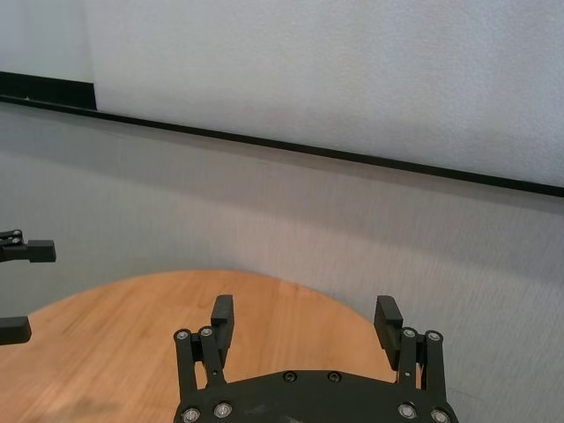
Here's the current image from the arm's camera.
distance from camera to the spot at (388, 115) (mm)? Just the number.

436

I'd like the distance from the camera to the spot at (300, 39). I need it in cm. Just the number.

44.4

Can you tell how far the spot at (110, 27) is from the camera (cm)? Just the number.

54.5

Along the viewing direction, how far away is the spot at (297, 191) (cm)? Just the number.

54.3

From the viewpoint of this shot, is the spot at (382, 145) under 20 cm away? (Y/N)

N

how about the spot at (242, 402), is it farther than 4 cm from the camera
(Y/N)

Y

